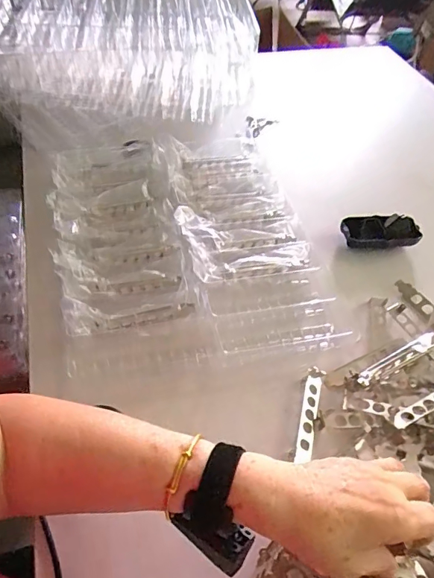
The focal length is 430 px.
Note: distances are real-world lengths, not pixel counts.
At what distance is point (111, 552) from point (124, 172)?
0.531 m

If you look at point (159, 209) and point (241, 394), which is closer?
point (241, 394)

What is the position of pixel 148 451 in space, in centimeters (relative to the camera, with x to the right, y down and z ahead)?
(-5.0, 11.8, 30.8)

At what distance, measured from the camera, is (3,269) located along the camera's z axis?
768mm

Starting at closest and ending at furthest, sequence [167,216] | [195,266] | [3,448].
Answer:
[3,448], [195,266], [167,216]

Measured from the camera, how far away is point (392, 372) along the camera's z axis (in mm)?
494

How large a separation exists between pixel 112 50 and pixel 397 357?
0.647 m

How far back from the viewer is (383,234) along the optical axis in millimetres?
629

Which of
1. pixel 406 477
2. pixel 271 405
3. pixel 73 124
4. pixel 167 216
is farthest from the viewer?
pixel 73 124

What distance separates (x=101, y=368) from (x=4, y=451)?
191mm

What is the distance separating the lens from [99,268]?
0.544 m

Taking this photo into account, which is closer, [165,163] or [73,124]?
[165,163]

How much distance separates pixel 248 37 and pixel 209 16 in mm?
100

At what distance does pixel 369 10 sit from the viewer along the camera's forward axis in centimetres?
226.9

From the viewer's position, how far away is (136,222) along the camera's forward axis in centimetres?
60.3

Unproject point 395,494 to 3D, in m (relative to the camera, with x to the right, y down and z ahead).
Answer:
(0.130, 0.150, 0.312)

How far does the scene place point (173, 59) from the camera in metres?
0.759

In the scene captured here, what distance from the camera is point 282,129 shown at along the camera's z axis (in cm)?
86.3

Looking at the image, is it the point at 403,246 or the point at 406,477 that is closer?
the point at 406,477

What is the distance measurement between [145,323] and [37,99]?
1.749ft

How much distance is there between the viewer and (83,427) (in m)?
0.312

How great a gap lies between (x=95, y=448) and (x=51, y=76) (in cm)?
69.4

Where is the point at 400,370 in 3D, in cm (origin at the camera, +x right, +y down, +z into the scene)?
(20.9, 9.3, 49.3)
